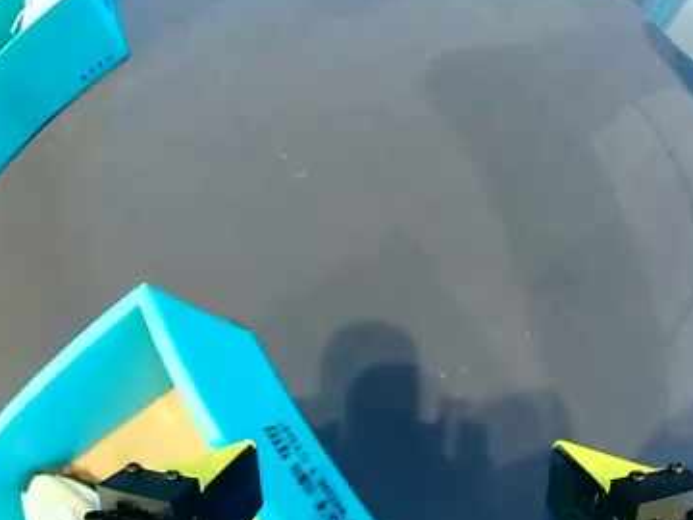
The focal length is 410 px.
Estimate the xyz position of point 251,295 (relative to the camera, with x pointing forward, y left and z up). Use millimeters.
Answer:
(314, 75, -27)

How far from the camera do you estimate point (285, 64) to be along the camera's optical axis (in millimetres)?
390

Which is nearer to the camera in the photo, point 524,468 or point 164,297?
point 164,297

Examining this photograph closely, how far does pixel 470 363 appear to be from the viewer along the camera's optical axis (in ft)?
0.920

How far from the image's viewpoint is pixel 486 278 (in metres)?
0.299

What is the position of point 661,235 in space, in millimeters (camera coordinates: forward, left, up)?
(293, -286, 29)

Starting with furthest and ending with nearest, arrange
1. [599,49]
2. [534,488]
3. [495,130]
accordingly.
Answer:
[599,49]
[495,130]
[534,488]

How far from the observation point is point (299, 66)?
387 mm

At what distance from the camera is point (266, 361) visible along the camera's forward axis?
294mm

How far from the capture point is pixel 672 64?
1.174ft

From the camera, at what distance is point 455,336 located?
0.945 ft

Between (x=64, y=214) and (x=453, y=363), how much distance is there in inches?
16.52

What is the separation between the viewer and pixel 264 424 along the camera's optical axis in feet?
0.664

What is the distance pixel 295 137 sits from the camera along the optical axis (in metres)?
0.356

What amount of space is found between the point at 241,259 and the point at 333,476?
7.13 inches

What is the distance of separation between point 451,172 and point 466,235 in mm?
59

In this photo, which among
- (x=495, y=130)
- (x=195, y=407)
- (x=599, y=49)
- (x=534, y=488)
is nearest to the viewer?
(x=195, y=407)

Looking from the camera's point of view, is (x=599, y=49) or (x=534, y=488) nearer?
(x=534, y=488)

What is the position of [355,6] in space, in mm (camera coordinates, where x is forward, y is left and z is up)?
(413, 1, 298)

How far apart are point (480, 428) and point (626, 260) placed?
19.2cm

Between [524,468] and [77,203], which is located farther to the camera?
[77,203]

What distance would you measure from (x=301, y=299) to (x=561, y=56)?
0.375 meters

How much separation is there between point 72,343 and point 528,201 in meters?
0.338
